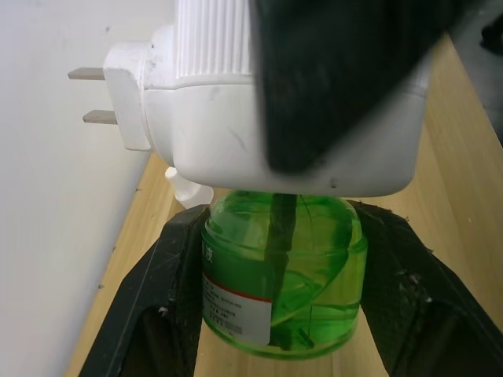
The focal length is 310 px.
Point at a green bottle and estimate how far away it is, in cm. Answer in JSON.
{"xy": [299, 276], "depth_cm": 6.7}
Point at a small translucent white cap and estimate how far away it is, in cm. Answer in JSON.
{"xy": [191, 194], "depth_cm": 24.2}
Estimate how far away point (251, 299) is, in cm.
6.8
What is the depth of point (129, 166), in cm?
32.0
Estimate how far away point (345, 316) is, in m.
0.07
